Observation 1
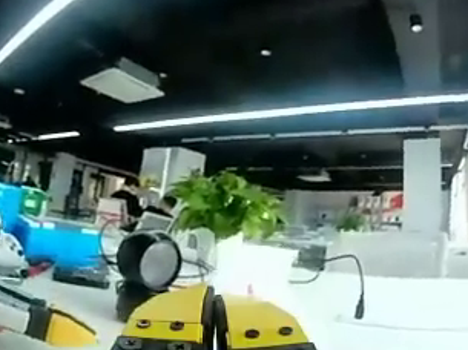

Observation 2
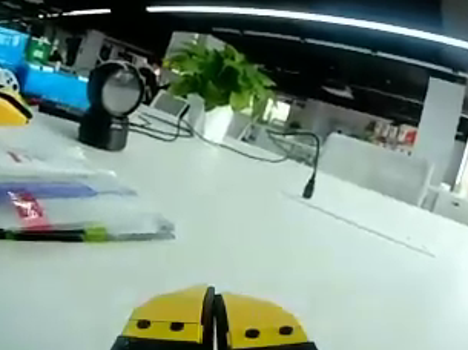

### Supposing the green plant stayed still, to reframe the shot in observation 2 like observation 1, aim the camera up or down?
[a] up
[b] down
a

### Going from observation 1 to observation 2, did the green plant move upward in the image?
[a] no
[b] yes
b

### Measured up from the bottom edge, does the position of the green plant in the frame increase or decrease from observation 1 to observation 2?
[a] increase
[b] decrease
a

